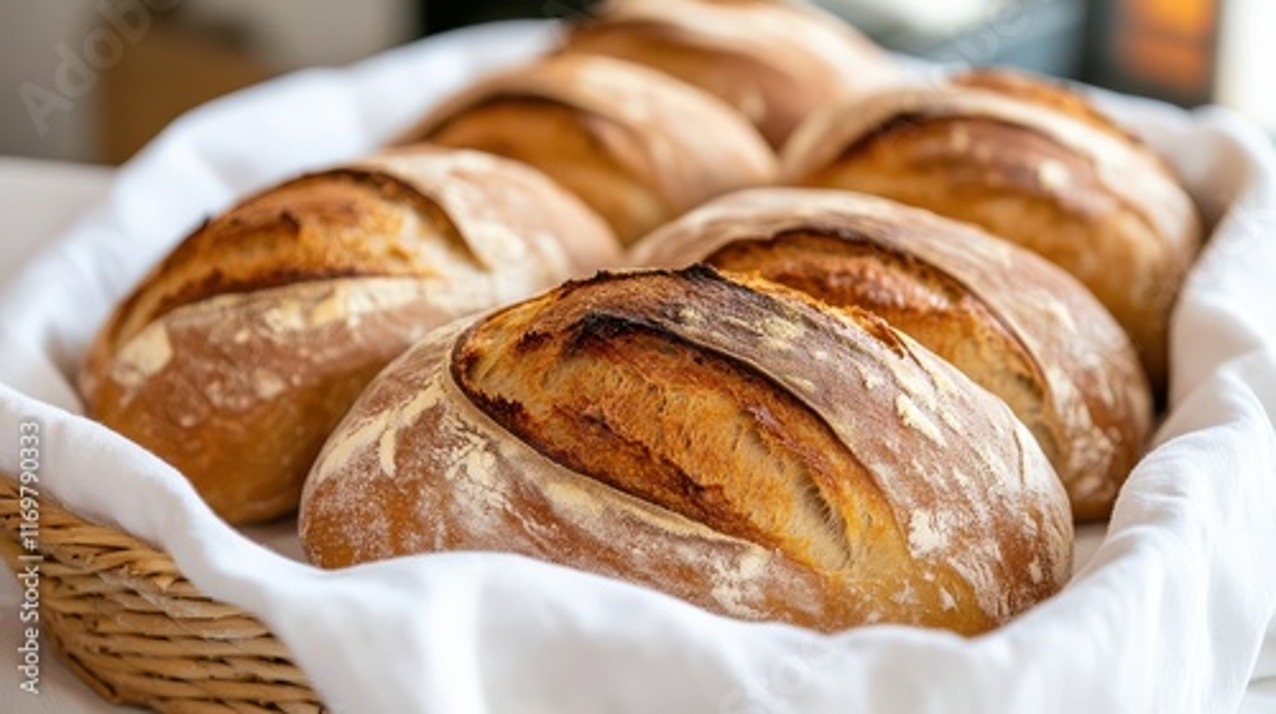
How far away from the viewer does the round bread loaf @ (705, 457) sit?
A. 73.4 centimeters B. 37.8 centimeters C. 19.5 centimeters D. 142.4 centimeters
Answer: A
